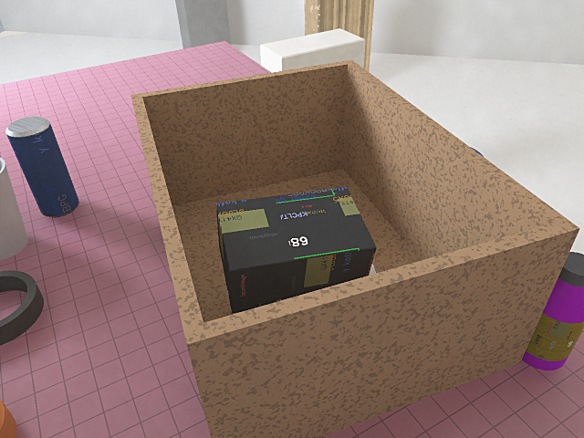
> Work out how far the spot at pixel (562,352) is from the camera's viewpoint. Round it.
44 cm.
> what depth is the bottle at (559,318) at
Round it.
42 cm.
> The can at (43,165): more than 35 cm from the lens or not?
Yep.
> Which of these is closer to the viewer: the spot at pixel (167,83) or the box at (291,245)?
The box at (291,245).
> How far off is the spot at pixel (477,236) from whoever took this picture? Round it.
46 cm.
